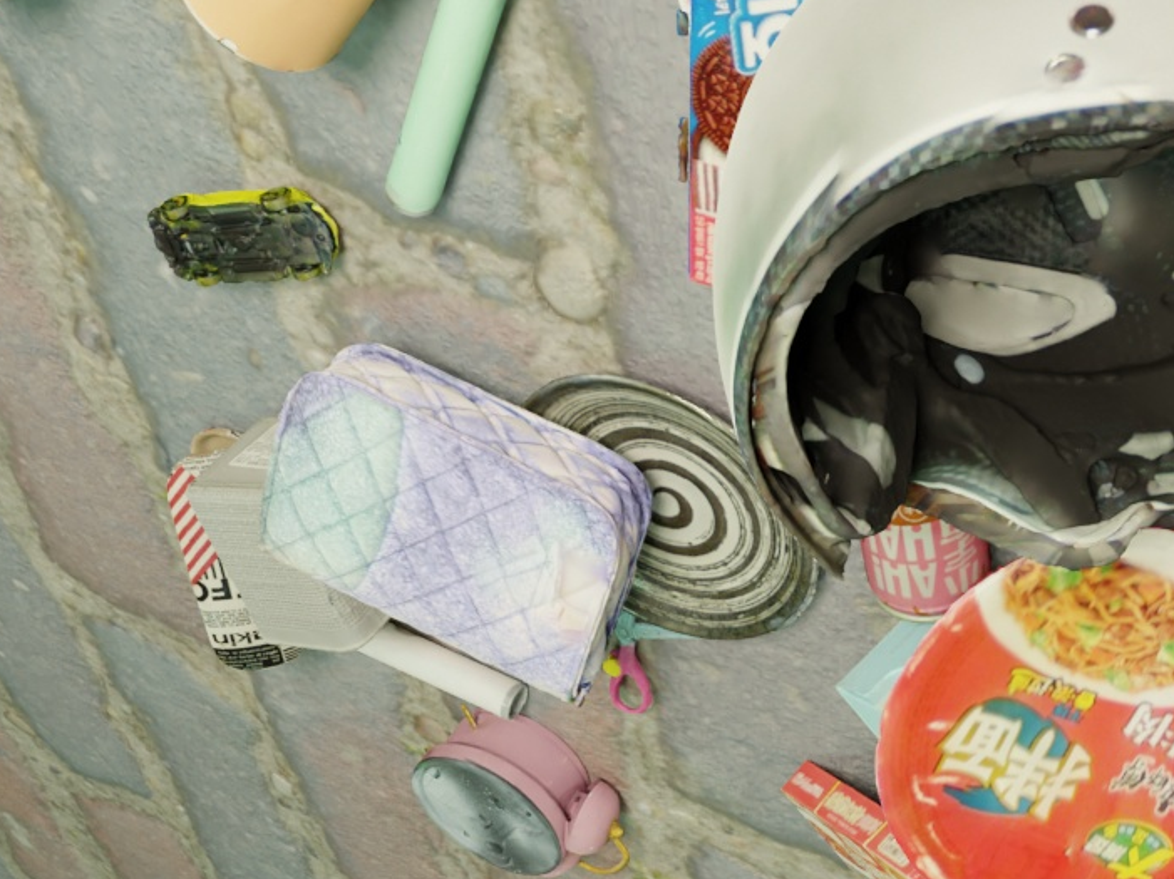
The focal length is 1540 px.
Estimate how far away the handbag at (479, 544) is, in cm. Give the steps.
Opposite edges: (278, 420), (626, 594)
Actual size ≈ 19.9 cm
Apparent size = √((626 − 278)² + (594 − 420)²) = 389 px
Distance = focal length × actual size ÷ apparent size = 1540 × 19.9 ÷ 389 = 78.8 cm
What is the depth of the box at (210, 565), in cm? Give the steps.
Opposite edges: (197, 435), (263, 669)
Actual size ≈ 15.6 cm
Apparent size = √((263 − 197)² + (669 − 435)²) = 243 px
Distance = focal length × actual size ÷ apparent size = 1540 × 15.6 ÷ 243 = 98.9 cm
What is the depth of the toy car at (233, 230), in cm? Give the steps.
Opposite edges: (155, 242), (340, 230)
Actual size ≈ 9.6 cm
Apparent size = √((340 − 155)² + (242 − 230)²) = 185 px
Distance = focal length × actual size ÷ apparent size = 1540 × 9.6 ÷ 185 = 79.9 cm
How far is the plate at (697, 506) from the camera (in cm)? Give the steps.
Opposite edges: (584, 375), (754, 636)
Actual size ≈ 16.1 cm
Apparent size = √((754 − 584)² + (636 − 375)²) = 311 px
Distance = focal length × actual size ÷ apparent size = 1540 × 16.1 ÷ 311 = 79.7 cm
